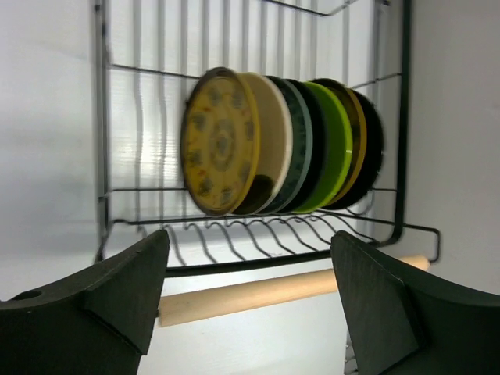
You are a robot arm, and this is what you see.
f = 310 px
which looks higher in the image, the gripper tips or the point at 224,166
The point at 224,166

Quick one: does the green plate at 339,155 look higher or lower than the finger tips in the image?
Higher

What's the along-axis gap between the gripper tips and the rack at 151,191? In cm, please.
15.8 centimetres

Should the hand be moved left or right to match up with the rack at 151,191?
Left

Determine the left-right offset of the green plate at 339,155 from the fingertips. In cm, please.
8.6 centimetres right

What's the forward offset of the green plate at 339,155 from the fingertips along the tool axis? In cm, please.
14.2 centimetres

